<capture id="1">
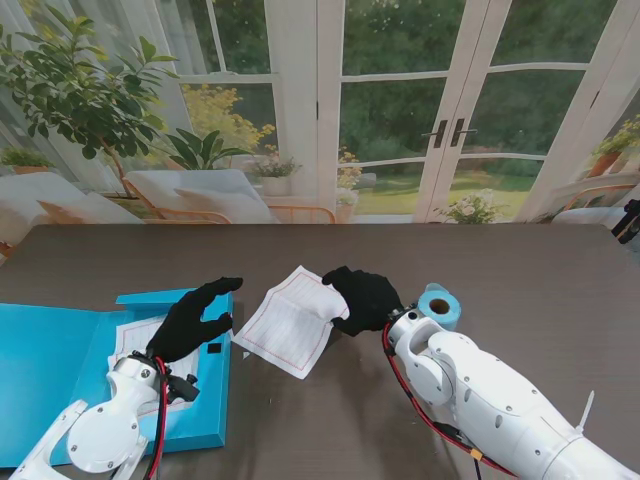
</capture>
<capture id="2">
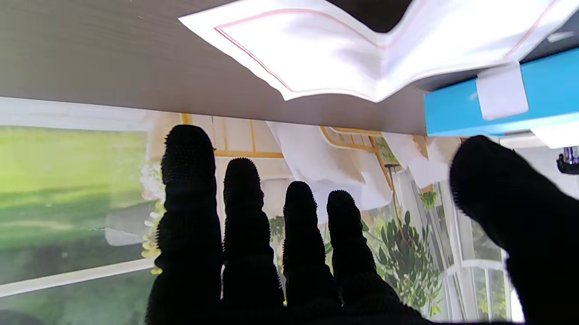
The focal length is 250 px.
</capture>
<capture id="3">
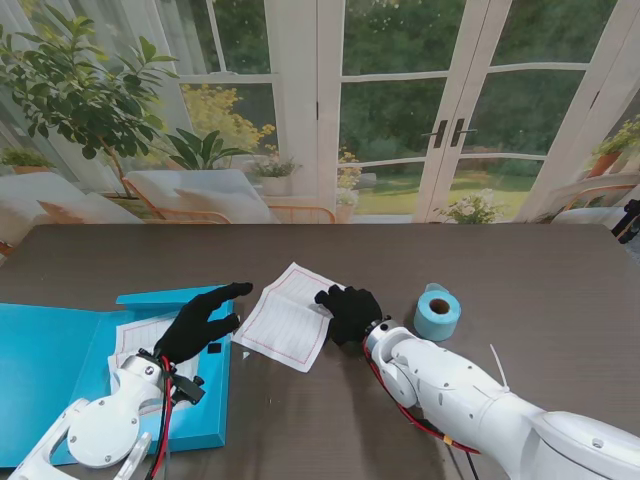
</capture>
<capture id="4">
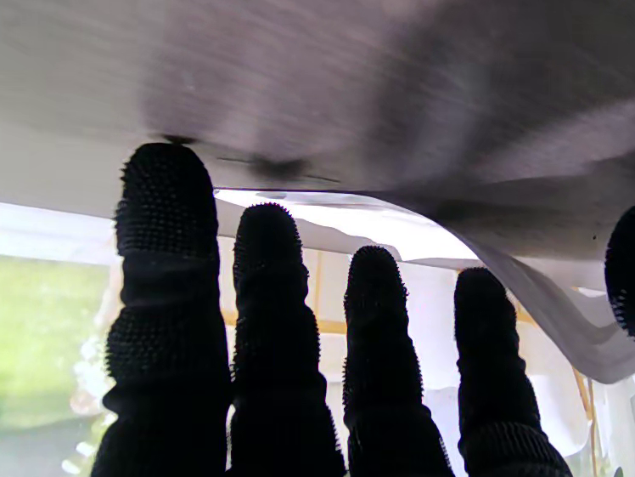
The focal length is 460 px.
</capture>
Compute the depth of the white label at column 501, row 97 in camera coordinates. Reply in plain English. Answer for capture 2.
It's roughly 9.9 inches from the lens.
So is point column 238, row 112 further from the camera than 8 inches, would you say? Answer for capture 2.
yes
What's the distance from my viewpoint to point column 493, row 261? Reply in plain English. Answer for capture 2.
The camera is 35.4 inches from point column 493, row 261.
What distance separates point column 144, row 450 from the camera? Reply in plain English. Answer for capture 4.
Maybe 3.2 inches.
